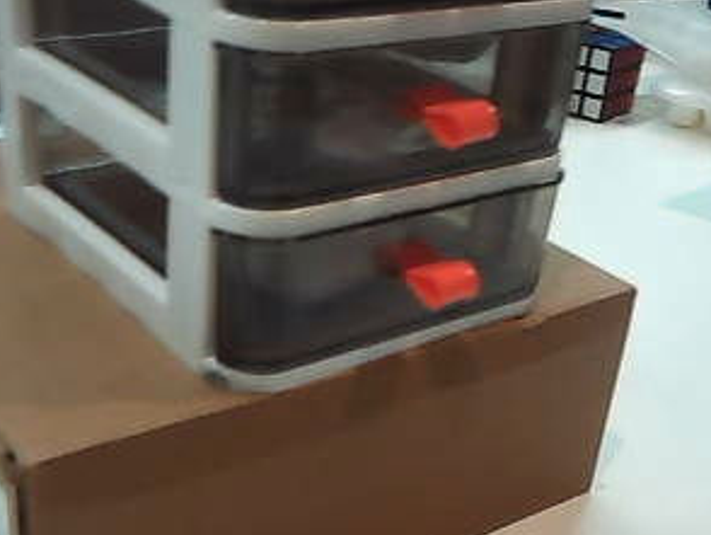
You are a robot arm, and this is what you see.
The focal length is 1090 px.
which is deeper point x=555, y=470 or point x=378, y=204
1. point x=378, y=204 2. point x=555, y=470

2

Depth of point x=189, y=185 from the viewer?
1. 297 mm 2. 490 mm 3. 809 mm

1

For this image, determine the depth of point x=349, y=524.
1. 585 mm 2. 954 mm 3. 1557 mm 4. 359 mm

4

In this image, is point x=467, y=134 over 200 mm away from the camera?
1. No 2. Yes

2

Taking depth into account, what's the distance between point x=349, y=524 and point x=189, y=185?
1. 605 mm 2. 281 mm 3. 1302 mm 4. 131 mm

4

